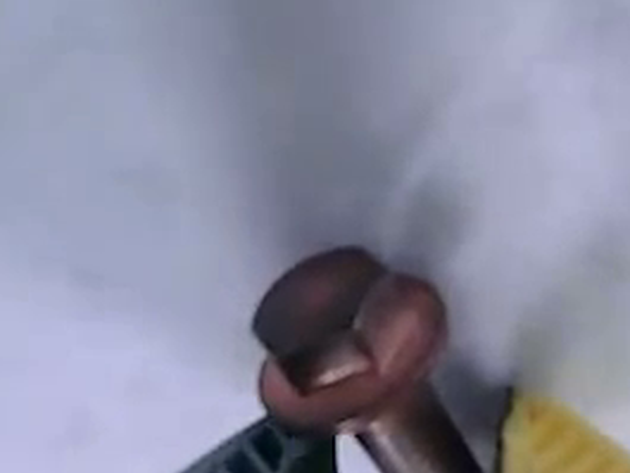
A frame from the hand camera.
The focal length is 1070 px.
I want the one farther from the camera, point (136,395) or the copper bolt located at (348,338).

point (136,395)

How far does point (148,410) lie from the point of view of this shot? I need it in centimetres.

15.9 cm

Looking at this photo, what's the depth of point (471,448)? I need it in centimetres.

13.9 cm

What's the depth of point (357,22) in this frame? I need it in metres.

0.112 m

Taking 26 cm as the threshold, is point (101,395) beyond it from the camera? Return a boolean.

false

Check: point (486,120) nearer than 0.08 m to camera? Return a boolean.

false

